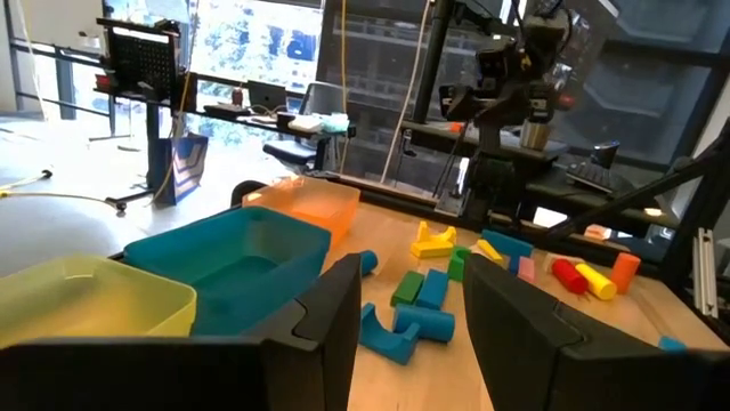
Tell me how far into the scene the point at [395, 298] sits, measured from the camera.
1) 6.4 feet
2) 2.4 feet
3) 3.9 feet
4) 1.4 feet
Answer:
4)
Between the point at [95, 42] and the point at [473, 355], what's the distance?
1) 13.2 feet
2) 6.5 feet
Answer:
1)
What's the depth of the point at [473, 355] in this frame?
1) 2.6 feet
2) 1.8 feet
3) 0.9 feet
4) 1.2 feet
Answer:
4)
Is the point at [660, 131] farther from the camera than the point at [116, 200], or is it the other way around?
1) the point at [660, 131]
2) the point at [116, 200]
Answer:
1)
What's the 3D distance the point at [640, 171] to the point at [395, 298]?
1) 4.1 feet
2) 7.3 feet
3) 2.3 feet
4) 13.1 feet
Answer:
4)
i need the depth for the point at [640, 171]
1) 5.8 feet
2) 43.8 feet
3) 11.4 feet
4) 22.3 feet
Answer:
3)
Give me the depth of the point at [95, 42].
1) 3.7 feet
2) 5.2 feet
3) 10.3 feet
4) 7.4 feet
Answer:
3)
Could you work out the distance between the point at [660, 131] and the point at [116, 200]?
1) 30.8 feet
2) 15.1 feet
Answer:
2)
